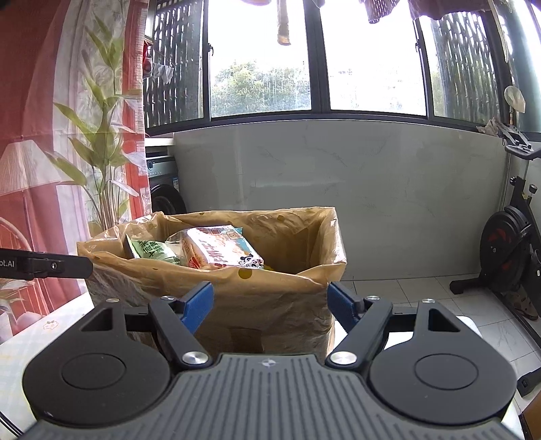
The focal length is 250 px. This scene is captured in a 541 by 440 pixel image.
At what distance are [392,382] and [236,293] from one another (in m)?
0.156

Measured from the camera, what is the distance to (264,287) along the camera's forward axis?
0.607ft

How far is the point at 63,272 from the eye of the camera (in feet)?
0.466

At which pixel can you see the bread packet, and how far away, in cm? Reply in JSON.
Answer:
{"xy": [223, 248], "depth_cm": 27.9}

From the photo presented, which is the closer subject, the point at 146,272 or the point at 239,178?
the point at 146,272

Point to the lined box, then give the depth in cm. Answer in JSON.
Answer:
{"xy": [270, 304], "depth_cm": 18.8}

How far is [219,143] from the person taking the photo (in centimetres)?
144.1

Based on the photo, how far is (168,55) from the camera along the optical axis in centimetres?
147.9

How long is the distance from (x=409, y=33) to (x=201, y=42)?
143.5 centimetres

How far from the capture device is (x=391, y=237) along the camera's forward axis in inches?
56.23

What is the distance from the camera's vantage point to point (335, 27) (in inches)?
48.67

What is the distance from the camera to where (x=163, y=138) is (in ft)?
4.399

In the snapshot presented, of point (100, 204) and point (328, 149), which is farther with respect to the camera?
point (328, 149)

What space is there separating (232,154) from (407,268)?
1326mm

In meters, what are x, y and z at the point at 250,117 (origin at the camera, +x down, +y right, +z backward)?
(-0.652, -0.113, -1.466)

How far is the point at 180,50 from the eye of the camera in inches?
57.36

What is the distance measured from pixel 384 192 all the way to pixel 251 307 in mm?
1381

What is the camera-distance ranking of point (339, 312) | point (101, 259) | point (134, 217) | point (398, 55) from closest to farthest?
point (339, 312), point (101, 259), point (134, 217), point (398, 55)

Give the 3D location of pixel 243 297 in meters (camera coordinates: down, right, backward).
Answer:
(0.057, -0.020, -0.189)
